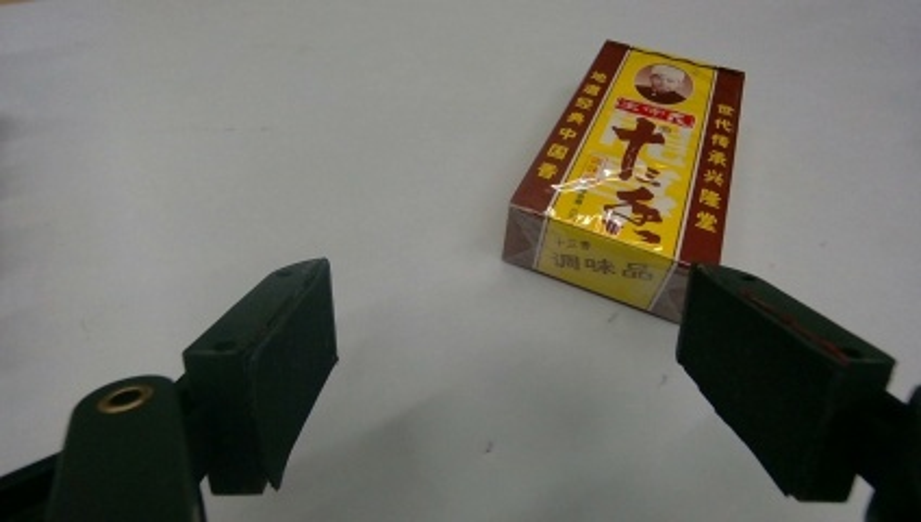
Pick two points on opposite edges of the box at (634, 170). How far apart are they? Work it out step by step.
True size: about 5.8 cm
Endpoints: (547, 139), (727, 204)
Size in the image = sqrt((727 - 547)^2 + (204 - 139)^2) = 191 px
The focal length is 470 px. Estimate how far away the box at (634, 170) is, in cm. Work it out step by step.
Depth = focal length * true size / size in the image = 470 * 5.8 / 191 = 14.3 cm
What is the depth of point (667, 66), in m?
0.19
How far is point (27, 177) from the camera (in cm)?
17.3
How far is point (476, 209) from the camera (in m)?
0.17
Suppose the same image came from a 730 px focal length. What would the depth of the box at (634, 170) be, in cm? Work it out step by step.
Depth = focal length * true size / size in the image = 730 * 5.8 / 191 = 22.2 cm
